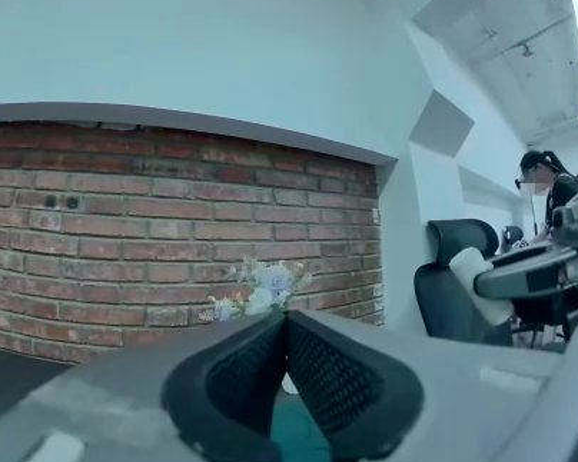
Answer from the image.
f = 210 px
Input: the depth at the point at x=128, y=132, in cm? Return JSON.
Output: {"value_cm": 46.8}
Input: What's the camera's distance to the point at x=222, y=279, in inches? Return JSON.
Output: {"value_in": 22.7}
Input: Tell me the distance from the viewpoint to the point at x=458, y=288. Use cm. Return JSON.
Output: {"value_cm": 60.6}
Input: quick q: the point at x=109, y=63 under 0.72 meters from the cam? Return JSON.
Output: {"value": true}
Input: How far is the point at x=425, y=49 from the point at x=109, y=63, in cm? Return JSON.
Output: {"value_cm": 112.0}
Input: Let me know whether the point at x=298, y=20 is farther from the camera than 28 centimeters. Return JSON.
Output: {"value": true}
